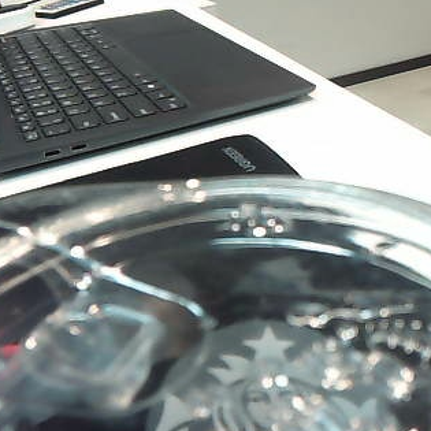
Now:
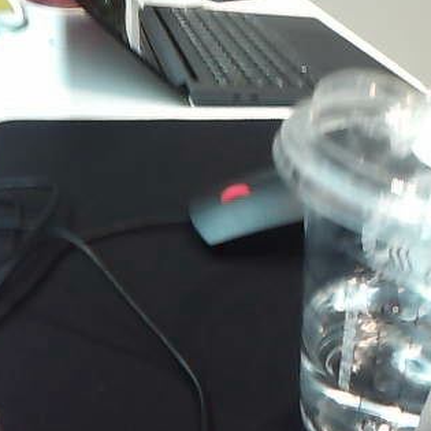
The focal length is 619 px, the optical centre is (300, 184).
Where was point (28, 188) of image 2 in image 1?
out of view
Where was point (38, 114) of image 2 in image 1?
out of view
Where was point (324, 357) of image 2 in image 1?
out of view
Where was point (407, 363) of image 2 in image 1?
out of view
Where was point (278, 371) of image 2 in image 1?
out of view
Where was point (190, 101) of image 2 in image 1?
out of view
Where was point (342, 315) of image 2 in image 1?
out of view
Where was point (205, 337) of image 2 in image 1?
out of view
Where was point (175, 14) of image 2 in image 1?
out of view
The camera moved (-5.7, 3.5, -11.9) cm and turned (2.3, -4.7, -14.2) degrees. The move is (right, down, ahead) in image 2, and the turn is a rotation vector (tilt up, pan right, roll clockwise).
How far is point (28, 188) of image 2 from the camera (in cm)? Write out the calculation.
Match in image 1: out of view, so can't triangulate
Depth by eye ≈ 34.0 cm
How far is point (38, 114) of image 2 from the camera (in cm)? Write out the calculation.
Match in image 1: out of view, so can't triangulate
Depth by eye ≈ 44.1 cm
